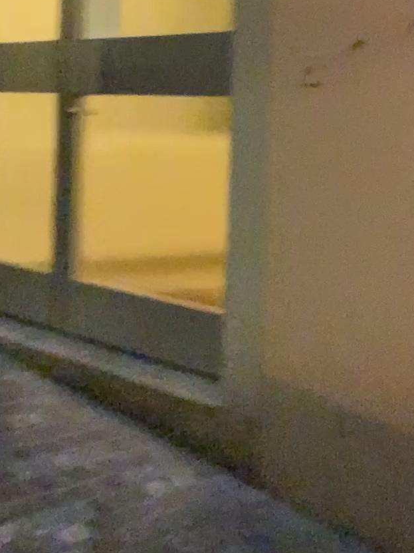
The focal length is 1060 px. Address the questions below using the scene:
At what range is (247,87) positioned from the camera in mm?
2859

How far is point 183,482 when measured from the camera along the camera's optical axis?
9.93ft

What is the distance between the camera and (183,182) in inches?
139

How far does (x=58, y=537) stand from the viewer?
8.73 feet

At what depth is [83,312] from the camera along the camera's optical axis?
3940 millimetres

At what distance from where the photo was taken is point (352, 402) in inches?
108

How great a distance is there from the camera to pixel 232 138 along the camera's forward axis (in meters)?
2.89

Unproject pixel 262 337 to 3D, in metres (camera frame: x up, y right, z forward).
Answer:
(-0.16, 0.15, 2.92)

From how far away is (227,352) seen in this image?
2942 mm

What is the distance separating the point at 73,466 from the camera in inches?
120
